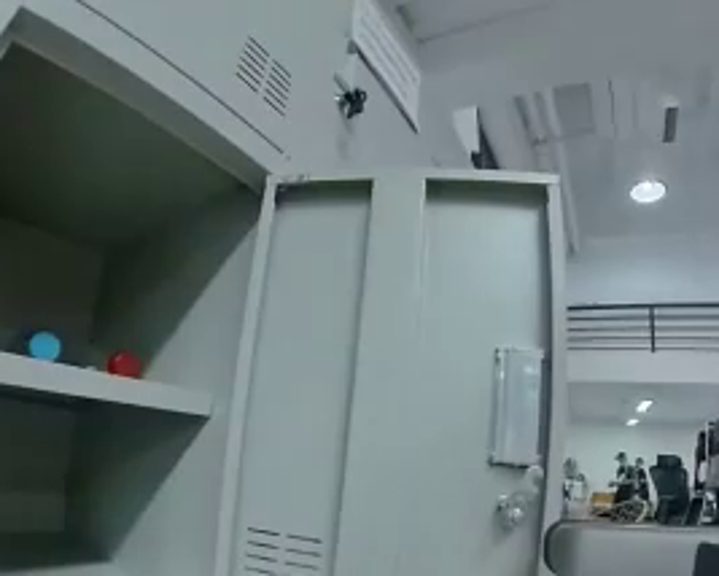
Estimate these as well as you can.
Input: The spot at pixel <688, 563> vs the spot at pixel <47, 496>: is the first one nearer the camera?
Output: yep
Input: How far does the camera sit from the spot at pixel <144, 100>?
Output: 29.9 cm
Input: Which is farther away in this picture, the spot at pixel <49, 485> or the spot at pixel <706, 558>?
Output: the spot at pixel <49, 485>
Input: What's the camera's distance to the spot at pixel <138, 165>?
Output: 39.4 cm
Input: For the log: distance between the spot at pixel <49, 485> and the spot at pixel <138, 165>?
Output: 47.0 cm
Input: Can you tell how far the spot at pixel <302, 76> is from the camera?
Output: 46.0 cm
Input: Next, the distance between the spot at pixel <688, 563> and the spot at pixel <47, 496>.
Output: 70.8 cm
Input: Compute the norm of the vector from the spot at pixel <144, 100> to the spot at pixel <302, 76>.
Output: 20.9 cm
